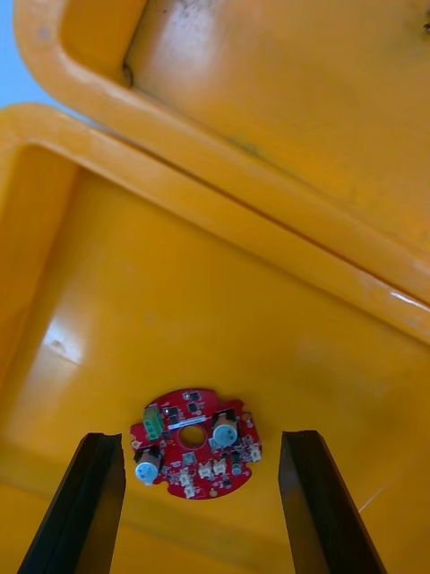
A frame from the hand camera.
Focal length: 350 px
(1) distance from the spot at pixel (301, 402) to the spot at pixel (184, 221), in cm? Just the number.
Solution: 15.1
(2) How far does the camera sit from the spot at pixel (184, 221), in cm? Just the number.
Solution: 20.5
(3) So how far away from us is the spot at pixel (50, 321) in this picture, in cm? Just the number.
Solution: 23.0
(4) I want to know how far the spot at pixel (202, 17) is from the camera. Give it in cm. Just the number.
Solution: 17.0
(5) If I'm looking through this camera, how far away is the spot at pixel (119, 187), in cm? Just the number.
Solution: 19.9
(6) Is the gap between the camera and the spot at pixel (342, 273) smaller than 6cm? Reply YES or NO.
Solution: NO.
